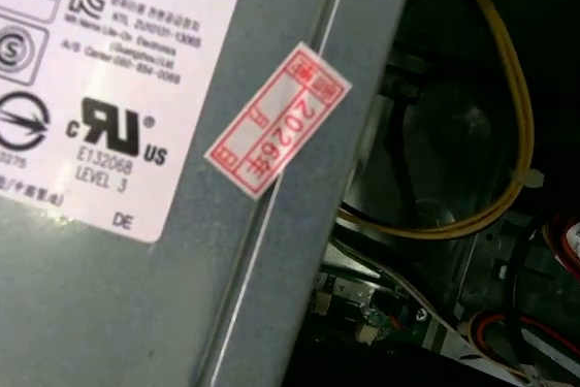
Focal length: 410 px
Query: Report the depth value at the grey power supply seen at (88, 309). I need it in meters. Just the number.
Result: 0.040
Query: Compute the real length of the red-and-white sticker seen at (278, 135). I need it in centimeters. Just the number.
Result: 1.5
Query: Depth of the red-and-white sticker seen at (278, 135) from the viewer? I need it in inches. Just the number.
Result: 1.6
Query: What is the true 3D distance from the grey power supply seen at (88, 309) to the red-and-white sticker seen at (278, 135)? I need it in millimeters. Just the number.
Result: 26
